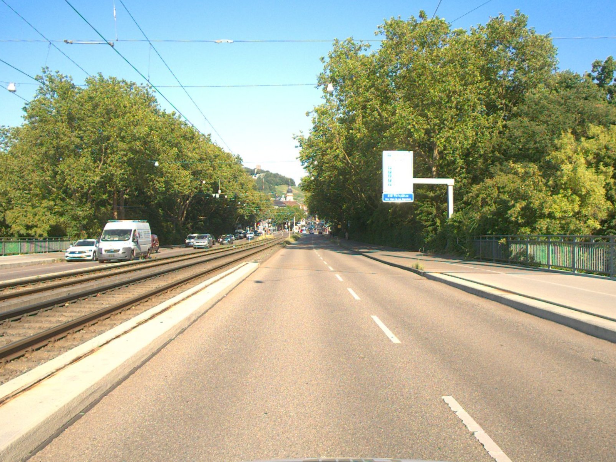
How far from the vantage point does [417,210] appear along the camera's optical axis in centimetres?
4462

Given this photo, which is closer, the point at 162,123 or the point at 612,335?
the point at 612,335

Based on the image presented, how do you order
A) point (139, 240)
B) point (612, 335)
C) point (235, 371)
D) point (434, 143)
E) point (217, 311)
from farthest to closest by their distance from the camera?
point (434, 143)
point (139, 240)
point (217, 311)
point (612, 335)
point (235, 371)

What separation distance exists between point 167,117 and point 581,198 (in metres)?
54.8

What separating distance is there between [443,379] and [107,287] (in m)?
12.9

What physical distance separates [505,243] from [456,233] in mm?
9932

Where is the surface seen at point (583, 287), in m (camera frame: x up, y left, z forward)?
(-1.36, -6.97, 15.58)

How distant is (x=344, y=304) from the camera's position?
45.3ft

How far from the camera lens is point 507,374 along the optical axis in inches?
274

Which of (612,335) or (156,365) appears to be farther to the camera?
(612,335)

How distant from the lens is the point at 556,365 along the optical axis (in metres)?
7.44

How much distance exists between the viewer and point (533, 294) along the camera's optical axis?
1423 cm

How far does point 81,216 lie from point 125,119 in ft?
31.9

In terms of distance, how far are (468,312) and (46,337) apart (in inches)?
318

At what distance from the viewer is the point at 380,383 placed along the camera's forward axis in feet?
21.0

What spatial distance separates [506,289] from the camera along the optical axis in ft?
51.2

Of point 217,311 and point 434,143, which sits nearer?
point 217,311

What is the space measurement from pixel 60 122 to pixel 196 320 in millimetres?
50977

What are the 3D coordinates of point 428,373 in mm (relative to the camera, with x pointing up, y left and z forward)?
(-1515, -1345, 6915)

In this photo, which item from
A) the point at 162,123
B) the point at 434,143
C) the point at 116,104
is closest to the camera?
the point at 434,143

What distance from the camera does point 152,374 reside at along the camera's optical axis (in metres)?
6.91

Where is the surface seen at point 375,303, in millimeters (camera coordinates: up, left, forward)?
(-1587, -1557, 14322)

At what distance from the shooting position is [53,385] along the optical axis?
18.6 feet
